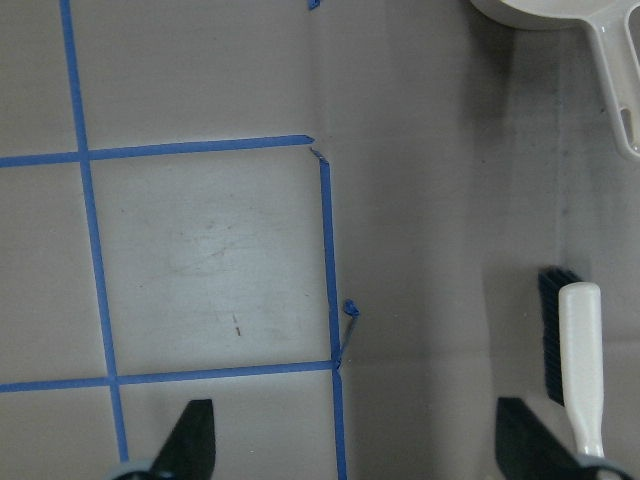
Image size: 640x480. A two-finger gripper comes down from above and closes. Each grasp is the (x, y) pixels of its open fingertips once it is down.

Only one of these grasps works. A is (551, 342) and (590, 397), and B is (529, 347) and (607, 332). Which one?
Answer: B

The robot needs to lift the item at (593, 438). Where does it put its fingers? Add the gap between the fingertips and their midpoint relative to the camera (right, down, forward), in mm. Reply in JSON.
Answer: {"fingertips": [[533, 354], [606, 347]], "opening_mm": 76, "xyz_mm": [252, 111, 472]}

